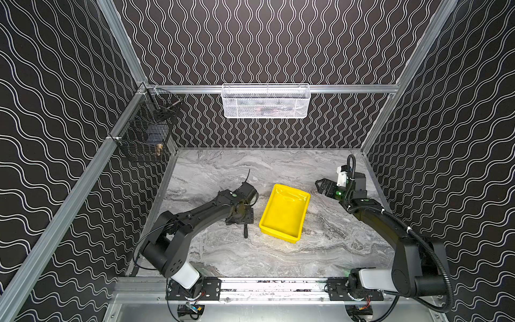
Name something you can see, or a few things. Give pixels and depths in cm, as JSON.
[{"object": "aluminium corner post", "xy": [395, 99], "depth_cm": 97.2}]
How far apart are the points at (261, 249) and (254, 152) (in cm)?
57.5
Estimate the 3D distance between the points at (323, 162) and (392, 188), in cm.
36.2
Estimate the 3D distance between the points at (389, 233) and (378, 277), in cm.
15.2
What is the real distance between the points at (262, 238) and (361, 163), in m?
0.731
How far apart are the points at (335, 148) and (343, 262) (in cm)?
70.2
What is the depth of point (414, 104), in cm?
87.0
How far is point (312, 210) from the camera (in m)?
0.975
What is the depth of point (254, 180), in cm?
108.2
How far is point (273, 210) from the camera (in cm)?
96.5
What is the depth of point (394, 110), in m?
1.005
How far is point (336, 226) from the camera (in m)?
0.924
